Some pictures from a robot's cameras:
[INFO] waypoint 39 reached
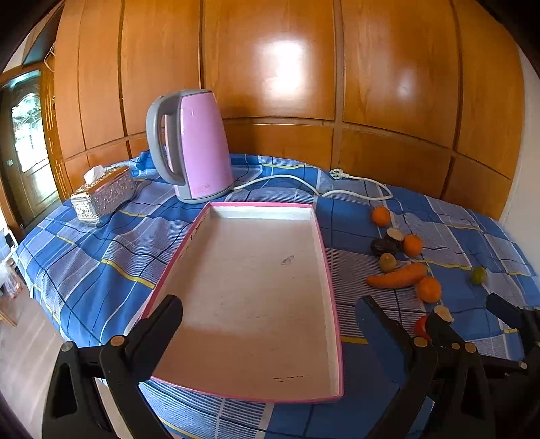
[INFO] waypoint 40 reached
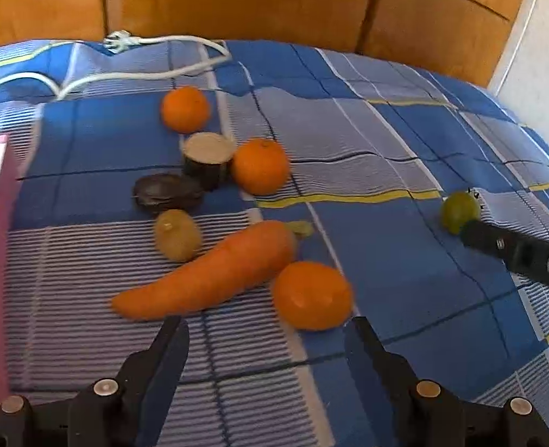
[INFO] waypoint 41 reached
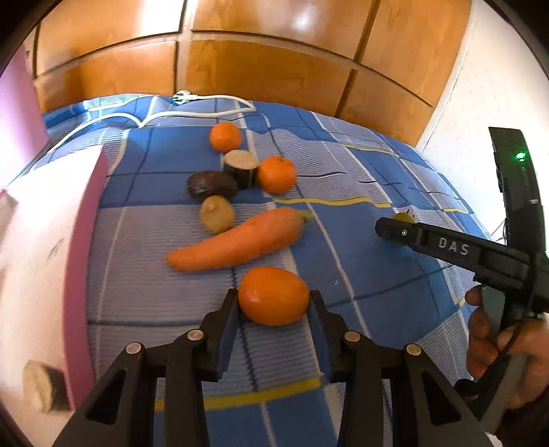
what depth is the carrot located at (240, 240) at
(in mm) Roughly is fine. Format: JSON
{"estimate_mm": 131}
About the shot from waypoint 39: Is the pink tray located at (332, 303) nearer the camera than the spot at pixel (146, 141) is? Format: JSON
{"estimate": true}
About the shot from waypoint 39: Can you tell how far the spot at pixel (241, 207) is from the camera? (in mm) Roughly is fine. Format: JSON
{"estimate_mm": 357}
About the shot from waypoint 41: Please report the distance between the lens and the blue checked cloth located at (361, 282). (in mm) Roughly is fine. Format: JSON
{"estimate_mm": 150}
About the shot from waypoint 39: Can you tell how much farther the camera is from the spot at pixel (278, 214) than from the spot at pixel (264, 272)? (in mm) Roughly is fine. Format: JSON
{"estimate_mm": 92}
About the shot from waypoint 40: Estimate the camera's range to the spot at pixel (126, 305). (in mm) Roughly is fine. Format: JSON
{"estimate_mm": 144}
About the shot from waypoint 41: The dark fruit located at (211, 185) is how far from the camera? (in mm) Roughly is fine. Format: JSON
{"estimate_mm": 154}
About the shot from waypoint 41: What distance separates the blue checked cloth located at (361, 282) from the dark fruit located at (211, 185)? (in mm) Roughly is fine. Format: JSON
{"estimate_mm": 137}
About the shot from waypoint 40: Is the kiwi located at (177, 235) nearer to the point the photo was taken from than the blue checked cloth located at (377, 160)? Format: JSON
{"estimate": true}
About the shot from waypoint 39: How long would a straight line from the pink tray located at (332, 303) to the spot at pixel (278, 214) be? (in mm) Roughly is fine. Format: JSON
{"estimate_mm": 200}
